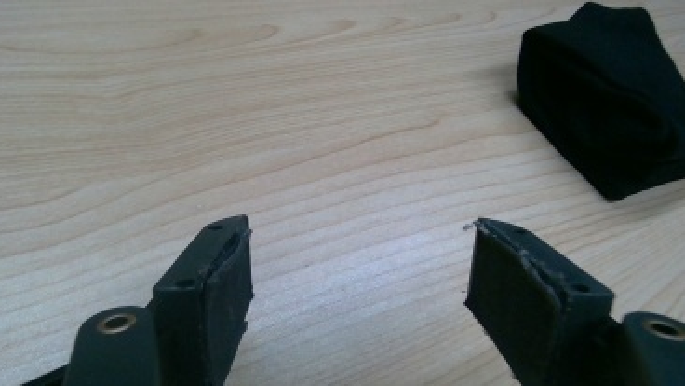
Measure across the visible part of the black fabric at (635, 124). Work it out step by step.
Physical span ≈ 9.9 cm
Edges: (554, 23), (679, 179)
Span in the image = √((679 - 554)² + (179 - 23)²) = 200 px
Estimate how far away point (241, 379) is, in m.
0.111
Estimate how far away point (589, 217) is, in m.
0.175
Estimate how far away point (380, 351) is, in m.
0.123
